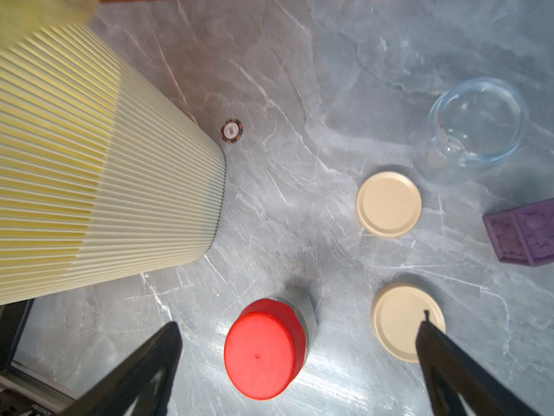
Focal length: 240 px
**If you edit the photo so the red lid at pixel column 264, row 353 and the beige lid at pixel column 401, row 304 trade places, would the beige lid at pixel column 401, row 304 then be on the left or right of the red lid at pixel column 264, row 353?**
left

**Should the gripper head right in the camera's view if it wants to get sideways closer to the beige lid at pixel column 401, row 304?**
yes

